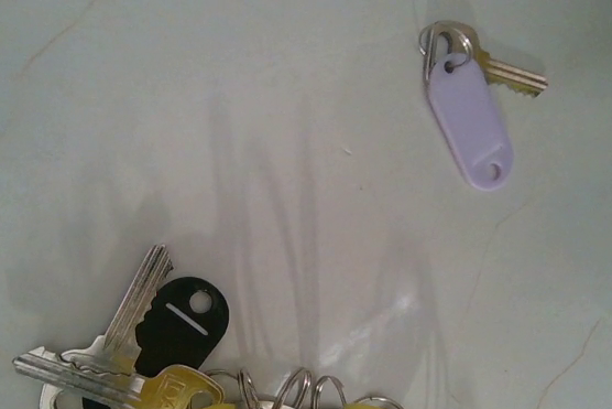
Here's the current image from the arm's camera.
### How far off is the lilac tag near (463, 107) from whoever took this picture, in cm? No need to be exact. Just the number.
15

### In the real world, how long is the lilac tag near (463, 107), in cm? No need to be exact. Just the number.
5

